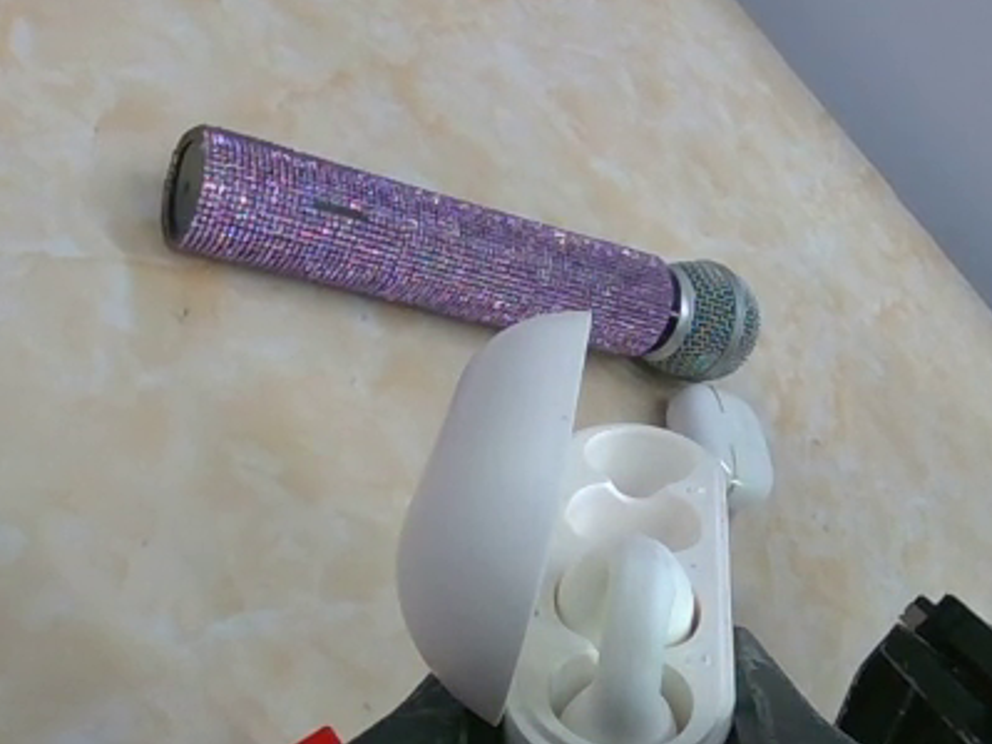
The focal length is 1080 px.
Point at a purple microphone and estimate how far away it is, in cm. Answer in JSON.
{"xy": [272, 210], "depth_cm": 32.1}
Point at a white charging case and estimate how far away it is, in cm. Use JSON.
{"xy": [535, 491], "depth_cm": 10.4}
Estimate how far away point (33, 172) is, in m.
0.311
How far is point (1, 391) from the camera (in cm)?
27.4
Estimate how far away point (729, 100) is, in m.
0.652
